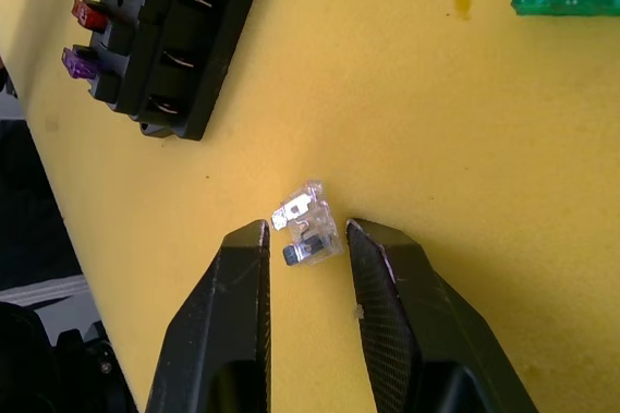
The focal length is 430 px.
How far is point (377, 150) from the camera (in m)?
0.094
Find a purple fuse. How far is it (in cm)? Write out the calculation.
Pixel: (83, 67)
Opposite edges: (64, 62), (103, 65)
Apparent size = √((103 − 64)² + (65 − 62)²) = 39 px
Physical size ≈ 1.1 cm
Distance = focal length × physical size ÷ apparent size = 430 × 1.1 ÷ 39 = 12.1 cm
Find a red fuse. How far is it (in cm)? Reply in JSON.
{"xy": [90, 20], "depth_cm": 12.1}
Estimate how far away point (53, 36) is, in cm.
25.5
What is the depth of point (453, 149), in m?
0.082
